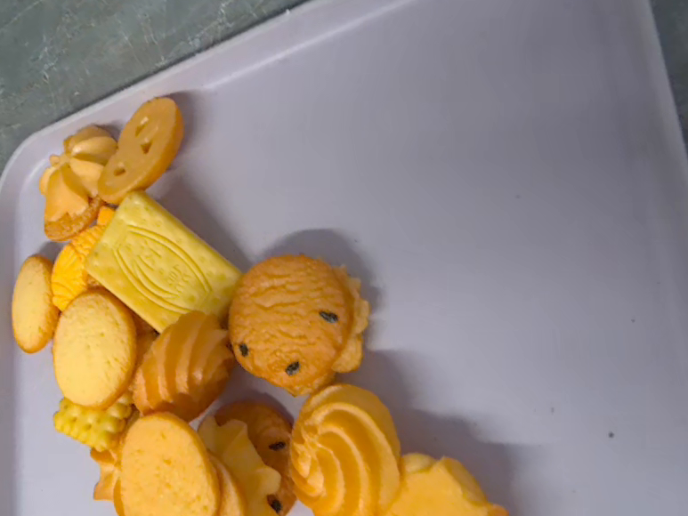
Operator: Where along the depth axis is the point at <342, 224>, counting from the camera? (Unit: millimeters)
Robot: I'd estimate 212 mm.
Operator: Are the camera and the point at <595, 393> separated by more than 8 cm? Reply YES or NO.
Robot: YES.
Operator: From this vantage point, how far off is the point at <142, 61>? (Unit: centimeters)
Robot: I'd say 26.5 cm.
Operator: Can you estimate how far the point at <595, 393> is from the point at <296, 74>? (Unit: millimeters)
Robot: They're about 138 mm apart.
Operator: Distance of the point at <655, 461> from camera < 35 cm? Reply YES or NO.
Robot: YES.
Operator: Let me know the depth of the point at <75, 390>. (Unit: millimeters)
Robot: Depth: 215 mm.
